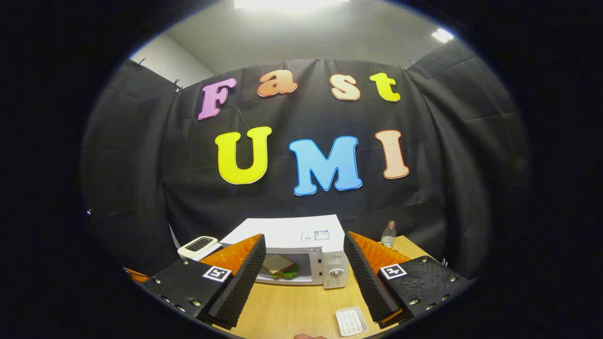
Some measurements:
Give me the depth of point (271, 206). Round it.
About 28 in.
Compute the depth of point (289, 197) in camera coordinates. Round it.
About 28 in.
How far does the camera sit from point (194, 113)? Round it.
About 27 in.
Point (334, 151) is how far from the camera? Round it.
About 29 in.
